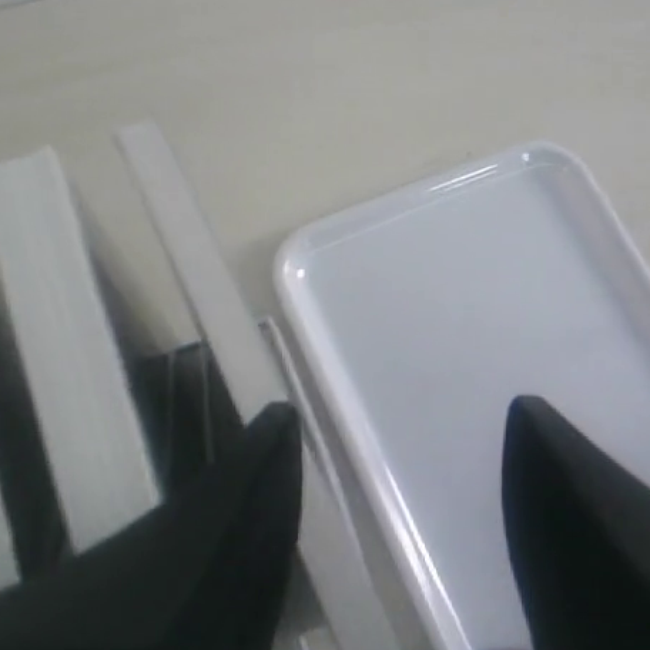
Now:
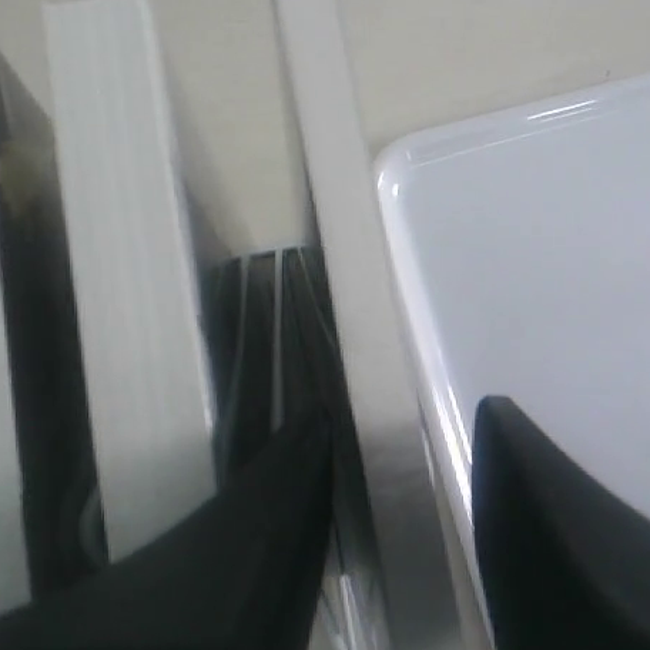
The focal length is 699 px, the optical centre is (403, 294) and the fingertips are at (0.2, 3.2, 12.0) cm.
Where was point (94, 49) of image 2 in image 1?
[22, 195]
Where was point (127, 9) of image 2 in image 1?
[42, 163]
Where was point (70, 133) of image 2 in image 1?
[9, 264]
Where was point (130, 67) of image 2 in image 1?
[52, 204]
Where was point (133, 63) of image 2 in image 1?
[54, 201]
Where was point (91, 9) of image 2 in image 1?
[14, 166]
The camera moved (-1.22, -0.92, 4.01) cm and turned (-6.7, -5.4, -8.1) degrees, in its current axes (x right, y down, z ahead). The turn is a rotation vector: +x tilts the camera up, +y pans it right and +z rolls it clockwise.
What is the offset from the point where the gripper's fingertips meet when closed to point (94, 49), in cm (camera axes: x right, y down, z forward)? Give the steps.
Match in image 1: (22, 195)
Lens distortion: small, but the shift is too small to rely on once the turn is undone
Estimated depth ~ 12.3 cm
Right of the camera = (x - centre x) * depth / focal length = (94 - 403) * 12.3 / 699 = -5.4 cm
Down from the camera = (y - centre y) * depth / focal length = (49 - 294) * 12.3 / 699 = -4.3 cm
From the fingertips = (right, down, depth) - fingertips = (-5.4, -4.3, 12.3) - (0.2, 3.2, 12.0) = (-5.6, -7.5, 0.3) cm
Is that point where the fingertips would close? no
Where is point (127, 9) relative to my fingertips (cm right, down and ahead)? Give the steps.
Match in image 1: (42, 163)
Lens distortion: small
Corrected for the turn = (42, 163) rotated by (6.7, 5.4, 8.1) degrees = (139, 39)
Parallax in y = 39 - 9 = 30 px
Pixels from centre = 39 - 294 = -255 px
Depth = (focal length * move down - pixels from centre * move ahead) / parallax = (699 * (-0.92) - (-255) * 4.01) / 30 = (-643.08 - (-1022.55)) / 30 = 379.47 / 30 = 12.6 cm
Right of the camera = (x - centre x) * depth / focal length = (127 - 403) * 12.6 / 699 = -5.0 cm
Down from the camera = (y - centre y) * depth / focal length = (9 - 294) * 12.6 / 699 = -5.1 cm
From the fingertips = (right, down, depth) - fingertips = (-5.0, -5.1, 12.6) - (0.2, 3.2, 12.0) = (-5.2, -8.3, 0.6) cm
Is that point where the fingertips would close? no
